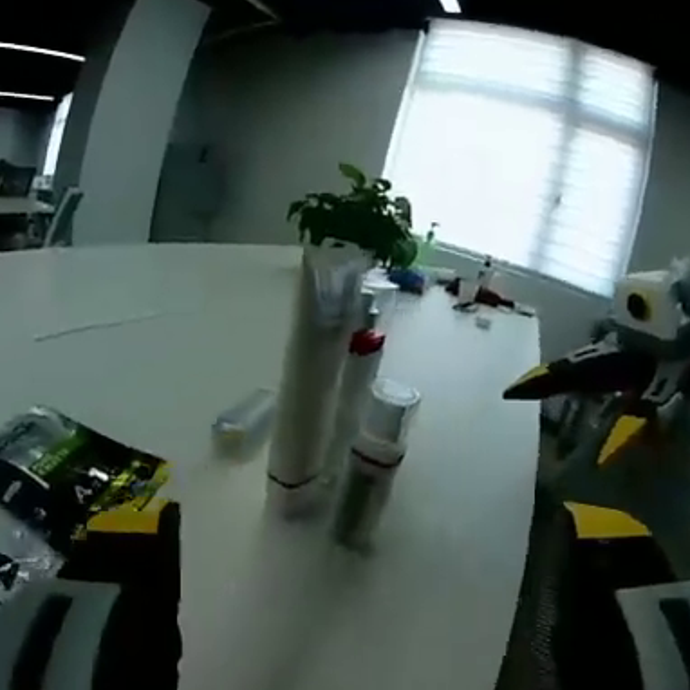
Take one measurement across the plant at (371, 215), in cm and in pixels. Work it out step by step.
Real size ~ 32.0 cm
Opposite edges: (304, 197), (409, 226)
Size in pixels = sqrt((409 - 304)**2 + (226 - 197)**2) = 109 px
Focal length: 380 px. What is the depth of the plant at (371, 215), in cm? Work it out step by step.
Distance from the camera = focal length * real size / size in pixels = 380 * 32.0 / 109 = 111.6 cm
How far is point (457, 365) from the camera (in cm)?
67.3
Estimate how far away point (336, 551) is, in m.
0.228
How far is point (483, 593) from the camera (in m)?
0.211
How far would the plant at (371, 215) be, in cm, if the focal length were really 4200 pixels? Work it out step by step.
Distance from the camera = focal length * real size / size in pixels = 4200 * 32.0 / 109 = 1233.0 cm
